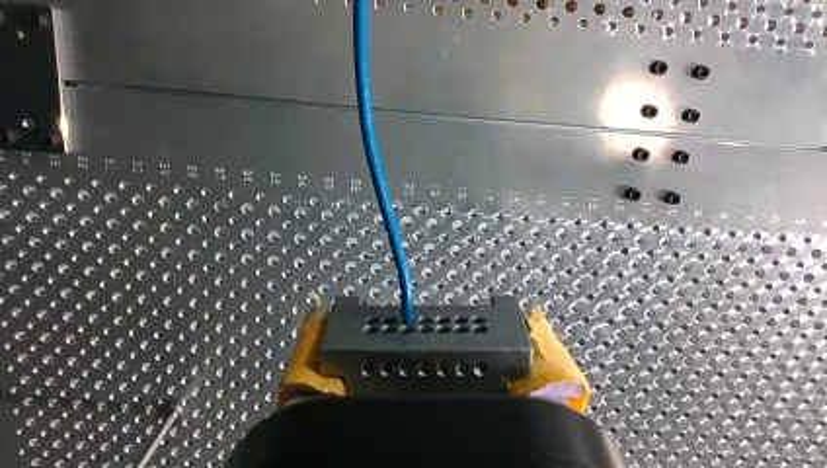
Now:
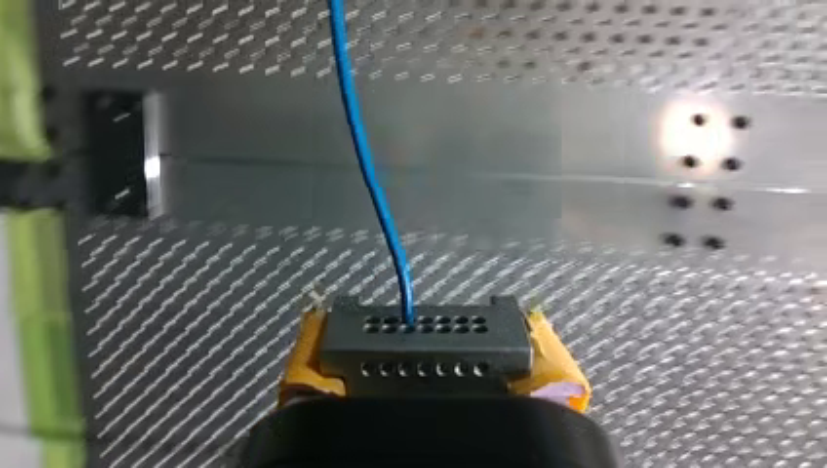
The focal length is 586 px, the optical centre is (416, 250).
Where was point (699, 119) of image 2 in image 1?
[658, 67]
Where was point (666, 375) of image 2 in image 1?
[619, 332]
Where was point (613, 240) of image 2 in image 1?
[569, 192]
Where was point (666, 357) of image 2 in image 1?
[620, 315]
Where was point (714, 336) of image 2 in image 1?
[668, 294]
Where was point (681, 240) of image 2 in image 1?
[638, 194]
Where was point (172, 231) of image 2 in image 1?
[86, 168]
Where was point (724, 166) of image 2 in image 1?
[682, 117]
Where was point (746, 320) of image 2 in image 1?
[699, 278]
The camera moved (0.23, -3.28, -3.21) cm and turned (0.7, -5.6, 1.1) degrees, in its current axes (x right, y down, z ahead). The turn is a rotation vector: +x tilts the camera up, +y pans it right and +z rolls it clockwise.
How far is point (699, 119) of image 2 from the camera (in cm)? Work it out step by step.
Same point in image 1: (658, 67)
Lens distortion: small
With the camera's turn undone = (658, 67) rotated by (-0.7, 5.6, -1.1) degrees = (723, 61)
Parallax in y = 61 - 119 = -58 px
Pixels from centre = 61 - 250 = -189 px
Depth = (focal length * move down - pixels from centre * move ahead) / parallax = (586 * (-3.28) - (-189) * (-3.21)) / (-58) = (-1922.08 - 606.69) / (-58) = -2528.77 / (-58) = 43.6 cm
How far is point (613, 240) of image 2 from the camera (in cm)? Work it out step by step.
Same point in image 1: (569, 192)
Lens distortion: small
With the camera's turn undone = (569, 192) rotated by (-0.7, 5.6, -1.1) degrees = (631, 194)
Parallax in y = 194 - 240 = -46 px
Pixels from centre = 194 - 250 = -56 px
Depth = (focal length * move down - pixels from centre * move ahead) / parallax = (586 * (-3.28) - (-56) * (-3.21)) / (-46) = (-1922.08 - 179.76) / (-46) = -2101.84 / (-46) = 45.7 cm
